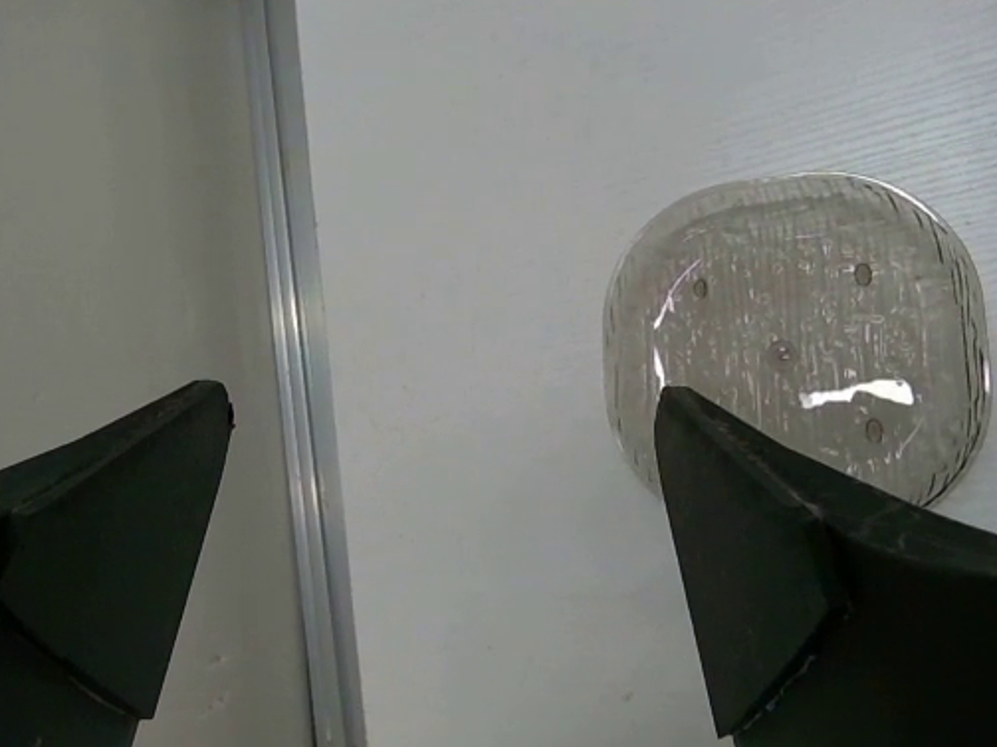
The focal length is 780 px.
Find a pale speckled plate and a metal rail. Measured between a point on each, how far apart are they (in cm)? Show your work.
Pale speckled plate: at (797, 327), depth ≈ 31.9 cm
Metal rail: at (294, 345), depth ≈ 51.0 cm
Offset across the image ≈ 24.9 cm
Depth offset = 51.0 - 31.9 = 19.1 cm
Straight-line distance = √(offset across the image² + depth offset²) = √(24.9² + 19.1²) = 31.4 cm
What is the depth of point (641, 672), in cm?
34.5
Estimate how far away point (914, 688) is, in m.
0.062
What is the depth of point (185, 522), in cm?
13.0
